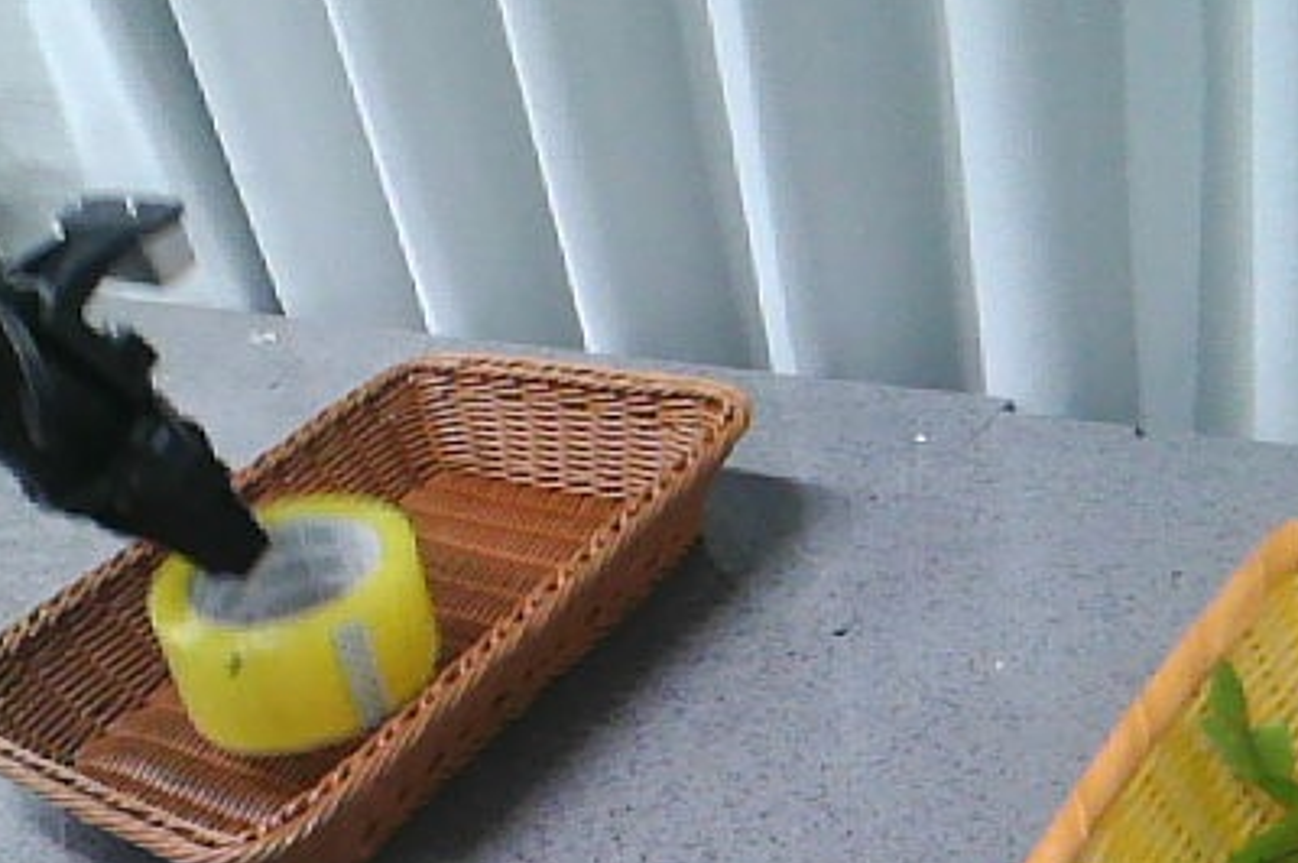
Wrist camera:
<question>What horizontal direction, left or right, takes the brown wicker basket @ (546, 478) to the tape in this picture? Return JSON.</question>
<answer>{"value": "left"}</answer>
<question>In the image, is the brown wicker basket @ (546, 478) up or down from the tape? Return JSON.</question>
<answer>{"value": "up"}</answer>
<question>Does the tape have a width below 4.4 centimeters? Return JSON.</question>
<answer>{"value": false}</answer>
